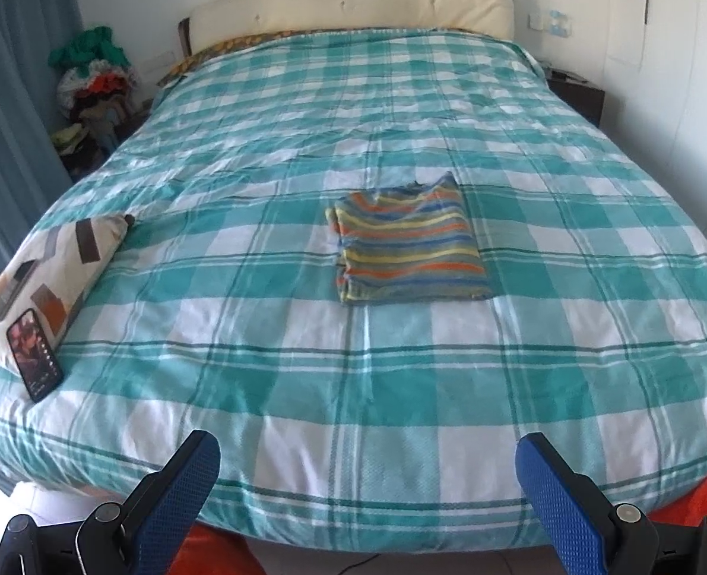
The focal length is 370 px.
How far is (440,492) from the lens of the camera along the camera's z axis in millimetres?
274

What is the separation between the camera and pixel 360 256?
0.490 meters

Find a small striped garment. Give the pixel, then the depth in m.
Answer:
(411, 246), 0.509 m

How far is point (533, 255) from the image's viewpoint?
1.558ft

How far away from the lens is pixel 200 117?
4.074 ft

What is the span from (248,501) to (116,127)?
2274mm

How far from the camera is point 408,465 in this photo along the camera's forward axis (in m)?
0.294

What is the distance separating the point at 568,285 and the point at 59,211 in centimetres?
130.2

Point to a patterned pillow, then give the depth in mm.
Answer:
(53, 275), 504 mm

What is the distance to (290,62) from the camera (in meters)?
1.371

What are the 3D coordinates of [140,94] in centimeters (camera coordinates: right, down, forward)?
(-134.8, -127.3, 182.1)

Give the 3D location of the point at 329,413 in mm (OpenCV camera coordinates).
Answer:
(-24, 123, 343)

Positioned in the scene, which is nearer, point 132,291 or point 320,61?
point 132,291

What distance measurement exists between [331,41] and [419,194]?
1.250 metres

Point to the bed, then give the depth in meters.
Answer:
(311, 400), 0.357 meters

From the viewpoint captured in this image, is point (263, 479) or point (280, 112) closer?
point (263, 479)

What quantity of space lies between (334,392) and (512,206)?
42.4cm

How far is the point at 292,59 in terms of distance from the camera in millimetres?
1374

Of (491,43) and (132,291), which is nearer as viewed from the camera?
(132,291)

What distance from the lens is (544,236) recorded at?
504 mm

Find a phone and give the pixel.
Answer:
[35, 362]
